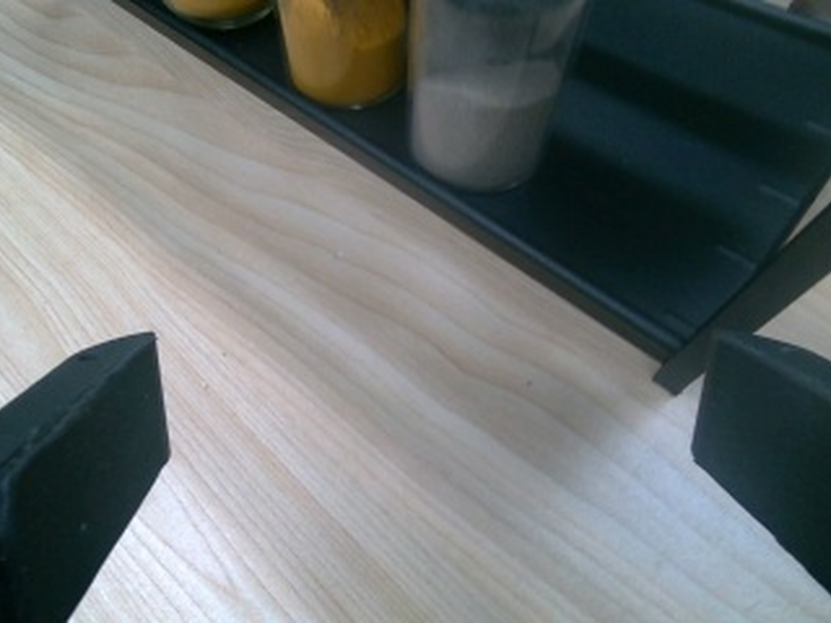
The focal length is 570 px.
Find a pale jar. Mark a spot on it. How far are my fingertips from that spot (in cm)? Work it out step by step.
Where the fingertips would meet: at (419, 356), depth: about 11.2 cm
Pale jar: at (484, 89), depth: about 19.9 cm
Forward = object depth - fingertip depth = 19.9 - 11.2 = 8.7 cm
Right of the fingertips: about 3.0 cm
Down from the fingertips: about -8.8 cm
Distance = sqrt(forward^2 + right^2 + down^2) = sqrt(8.7^2 + 3.0^2 + (-8.8)^2) = 12.7 cm
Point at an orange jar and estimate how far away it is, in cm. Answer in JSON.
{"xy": [346, 45], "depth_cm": 24.0}
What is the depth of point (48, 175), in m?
0.27
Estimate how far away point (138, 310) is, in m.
0.23
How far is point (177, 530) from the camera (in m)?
0.19
